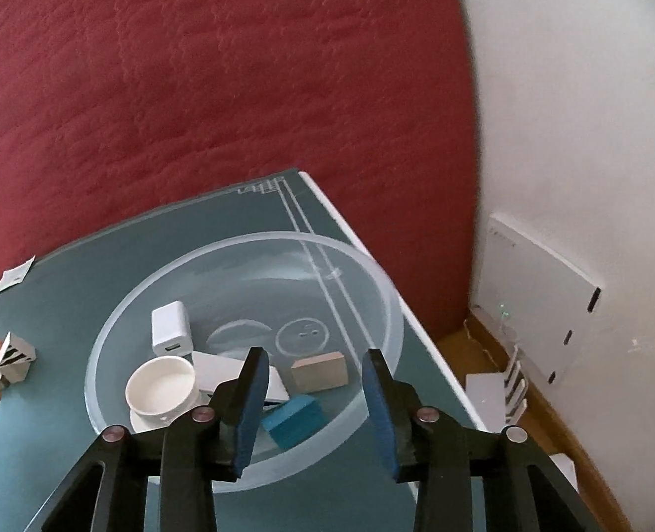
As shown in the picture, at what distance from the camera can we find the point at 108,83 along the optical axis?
407mm

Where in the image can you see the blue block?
(295, 419)

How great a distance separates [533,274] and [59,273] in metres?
1.024

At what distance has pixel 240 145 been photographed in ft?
1.832

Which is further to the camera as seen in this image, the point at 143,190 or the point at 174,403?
the point at 143,190

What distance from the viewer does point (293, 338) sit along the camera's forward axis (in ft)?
0.698

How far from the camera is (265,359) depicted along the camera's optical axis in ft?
0.360

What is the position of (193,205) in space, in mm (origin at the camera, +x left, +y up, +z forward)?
(234, 108, 494)

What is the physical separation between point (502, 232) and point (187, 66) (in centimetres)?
84.1

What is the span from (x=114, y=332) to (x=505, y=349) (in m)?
0.970

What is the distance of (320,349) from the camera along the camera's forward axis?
0.201 metres

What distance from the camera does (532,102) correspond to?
49.9 centimetres

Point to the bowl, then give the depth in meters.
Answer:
[362, 258], 0.224 meters

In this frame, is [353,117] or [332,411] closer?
[332,411]

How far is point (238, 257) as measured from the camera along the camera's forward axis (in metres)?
0.274

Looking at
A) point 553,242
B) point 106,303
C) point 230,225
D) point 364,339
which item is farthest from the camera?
point 553,242

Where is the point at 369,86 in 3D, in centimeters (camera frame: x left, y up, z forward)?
(-9.2, 38.3, 57.0)

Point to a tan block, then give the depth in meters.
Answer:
(320,372), 0.171 meters

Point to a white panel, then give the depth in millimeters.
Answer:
(541, 297), 637 millimeters

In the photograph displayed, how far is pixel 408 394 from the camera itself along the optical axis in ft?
0.288

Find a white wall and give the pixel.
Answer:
(586, 114)

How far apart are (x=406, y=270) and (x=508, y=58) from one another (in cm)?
63.0
